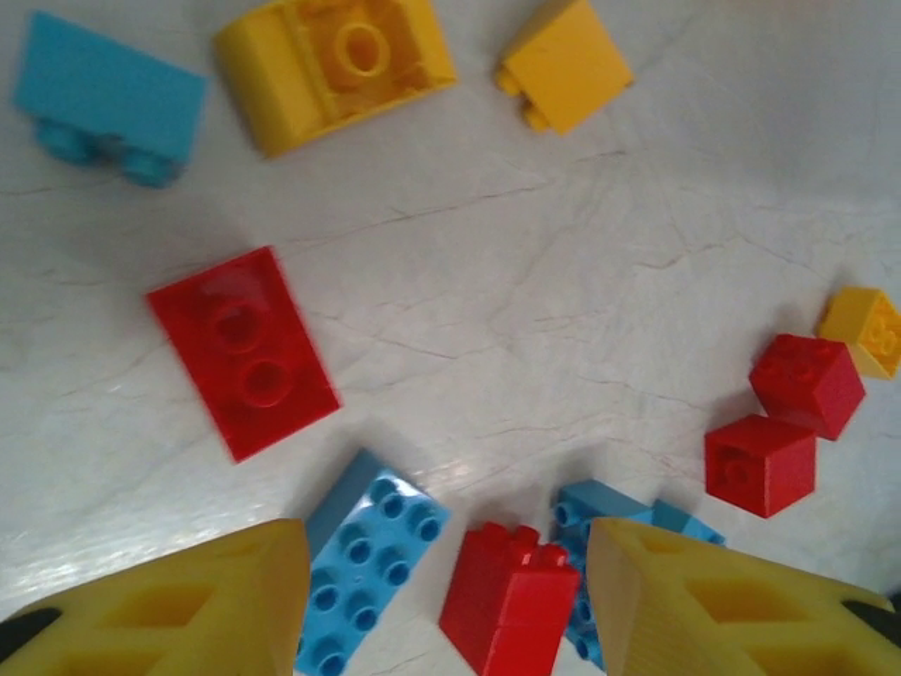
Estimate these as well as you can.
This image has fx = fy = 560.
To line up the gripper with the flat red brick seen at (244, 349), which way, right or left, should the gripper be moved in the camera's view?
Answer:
Left.
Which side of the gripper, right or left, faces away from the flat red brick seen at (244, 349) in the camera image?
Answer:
Right.
